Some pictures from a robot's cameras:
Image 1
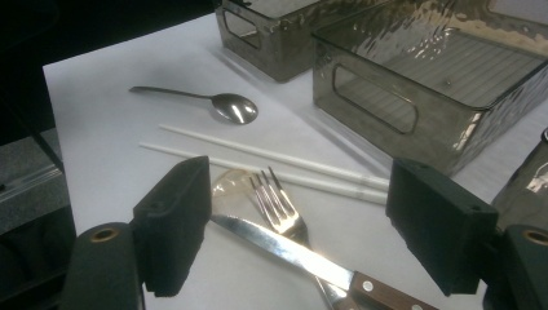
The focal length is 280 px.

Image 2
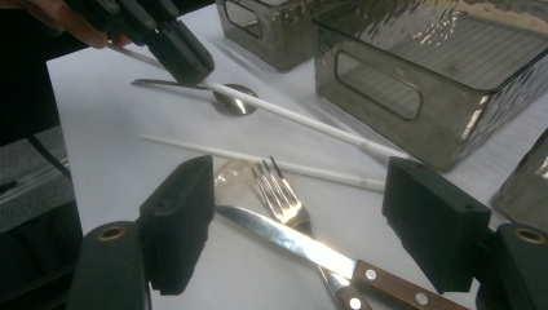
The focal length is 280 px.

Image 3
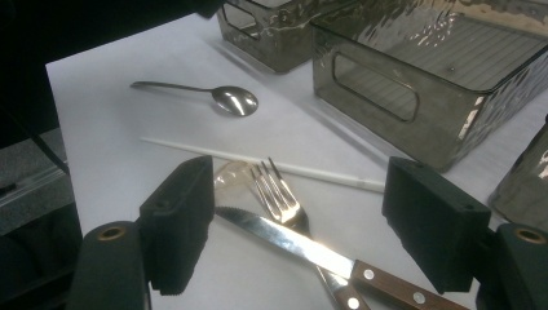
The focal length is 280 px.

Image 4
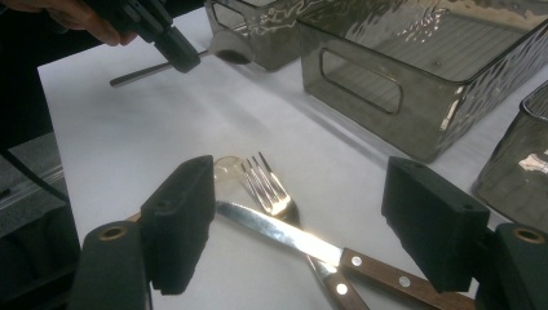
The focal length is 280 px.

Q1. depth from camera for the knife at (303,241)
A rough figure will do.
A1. Approx. 18 centimetres.

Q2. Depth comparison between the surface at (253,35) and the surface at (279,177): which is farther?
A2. The surface at (253,35).

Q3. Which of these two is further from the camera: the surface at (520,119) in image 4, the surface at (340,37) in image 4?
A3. The surface at (340,37) in image 4.

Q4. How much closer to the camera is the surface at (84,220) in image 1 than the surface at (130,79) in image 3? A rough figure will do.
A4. 14 centimetres.

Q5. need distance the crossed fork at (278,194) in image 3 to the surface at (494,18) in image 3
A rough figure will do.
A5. Approx. 36 centimetres.

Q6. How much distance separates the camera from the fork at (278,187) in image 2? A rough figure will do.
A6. Approx. 22 centimetres.

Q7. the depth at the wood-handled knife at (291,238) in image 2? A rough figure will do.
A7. Approx. 19 centimetres.

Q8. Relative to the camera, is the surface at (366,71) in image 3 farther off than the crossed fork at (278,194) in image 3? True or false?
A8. True.

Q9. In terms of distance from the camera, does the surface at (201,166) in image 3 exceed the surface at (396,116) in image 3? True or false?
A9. False.

